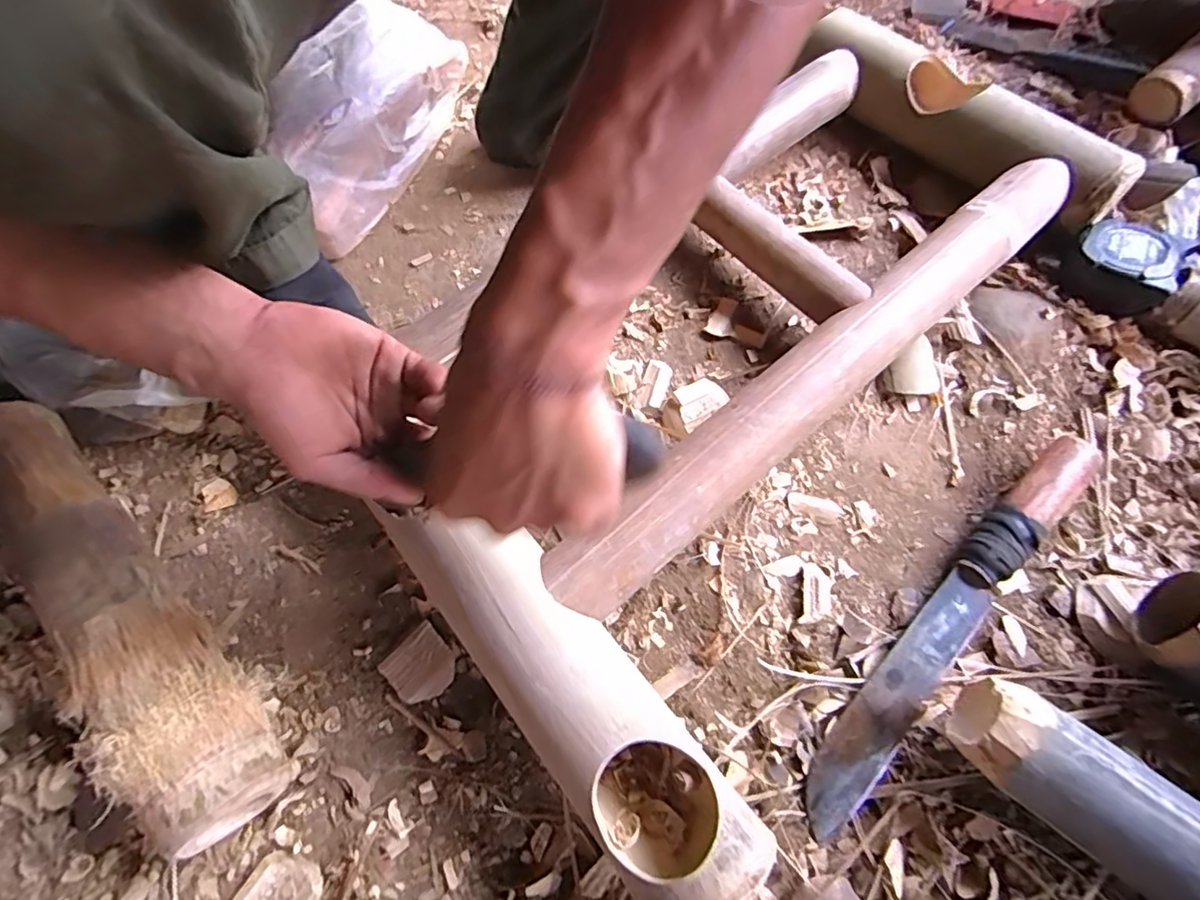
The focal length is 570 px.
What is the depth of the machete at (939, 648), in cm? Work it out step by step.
Endpoints: (1081, 438), (809, 824)
True size ≈ 33.2 cm
Apparent size = sqrt((1081 - 809)^2 + (824 - 438)^2) = 472 px
Depth = focal length * true size / apparent size = 570 * 33.2 / 472 = 40.1 cm
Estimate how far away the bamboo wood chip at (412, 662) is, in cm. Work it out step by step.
Endpoints: (396, 694), (450, 646)
True size ≈ 5.2 cm
Apparent size = sqrt((450 - 396)^2 + (694 - 646)^2) = 72 px
Depth = focal length * true size / apparent size = 570 * 5.2 / 72 = 41.2 cm
